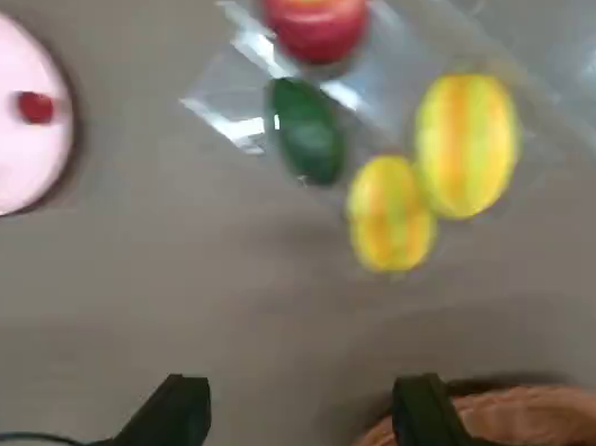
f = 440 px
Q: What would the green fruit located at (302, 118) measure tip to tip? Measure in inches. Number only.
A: 4
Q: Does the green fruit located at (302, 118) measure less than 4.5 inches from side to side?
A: yes
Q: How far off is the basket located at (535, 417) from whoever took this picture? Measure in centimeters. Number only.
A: 49
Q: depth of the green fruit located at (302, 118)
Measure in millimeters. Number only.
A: 356
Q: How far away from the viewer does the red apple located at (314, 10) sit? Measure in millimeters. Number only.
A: 267
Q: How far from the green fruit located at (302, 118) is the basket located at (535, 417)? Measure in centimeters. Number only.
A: 42
